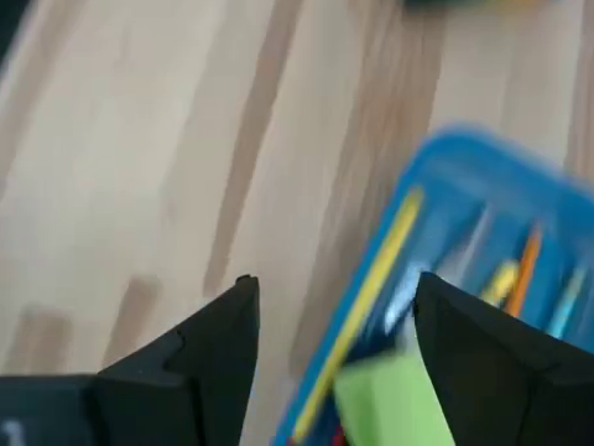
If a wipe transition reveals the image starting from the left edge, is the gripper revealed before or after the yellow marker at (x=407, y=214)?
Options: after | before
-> before
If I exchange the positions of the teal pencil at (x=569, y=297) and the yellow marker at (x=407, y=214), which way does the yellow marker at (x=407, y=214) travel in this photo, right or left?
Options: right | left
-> right
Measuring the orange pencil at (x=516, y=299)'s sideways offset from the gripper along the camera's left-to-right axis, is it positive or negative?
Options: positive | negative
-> positive
